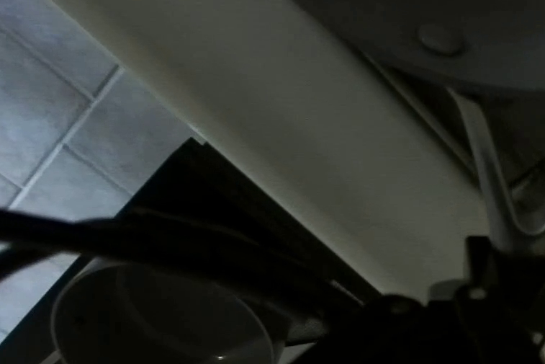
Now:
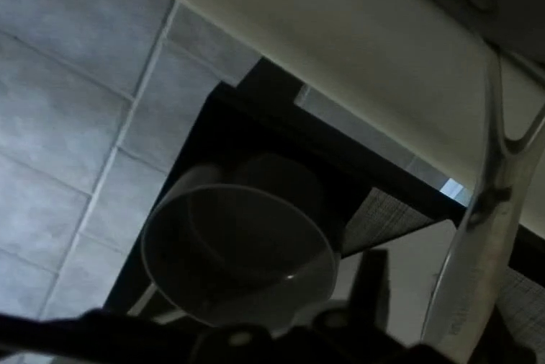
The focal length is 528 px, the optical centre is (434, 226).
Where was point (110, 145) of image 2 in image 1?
[56, 140]
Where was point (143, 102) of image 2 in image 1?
[103, 104]
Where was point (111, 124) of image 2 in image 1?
[62, 118]
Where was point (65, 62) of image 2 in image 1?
[27, 46]
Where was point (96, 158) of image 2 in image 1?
[37, 150]
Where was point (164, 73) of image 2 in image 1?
[134, 81]
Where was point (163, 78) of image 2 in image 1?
[132, 85]
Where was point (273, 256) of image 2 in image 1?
[205, 332]
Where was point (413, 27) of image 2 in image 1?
[420, 181]
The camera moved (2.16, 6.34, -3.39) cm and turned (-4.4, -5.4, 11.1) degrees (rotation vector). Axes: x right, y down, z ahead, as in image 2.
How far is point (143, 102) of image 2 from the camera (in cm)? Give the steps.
Match in image 1: (103, 104)
Lens distortion: small
With the camera's turn undone = (103, 104) rotated by (4.4, 5.4, -11.1) degrees = (144, 128)
Disparity in y = 128 - 102 = 26 px
Pixels from centre = 128 - 226 = -98 px
Depth = (focal length × move down - pixels from centre × move ahead) / disparity = (528 × 6.34 - (-98) × (-3.39)) / 26 = (3347.52 - 332.22) / 26 = 3015.3 / 26 = 116.0 cm
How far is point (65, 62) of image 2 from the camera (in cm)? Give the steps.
Match in image 1: (27, 46)
Lens distortion: small
With the camera's turn undone = (27, 46) rotated by (4.4, 5.4, -11.1) degrees = (64, 88)
Disparity in y = 88 - 62 = 26 px
Pixels from centre = 88 - 226 = -138 px
Depth = (focal length × move down - pixels from centre × move ahead) / disparity = (528 × 6.34 - (-138) × (-3.39)) / 26 = (3347.52 - 467.82) / 26 = 2879.7 / 26 = 110.8 cm
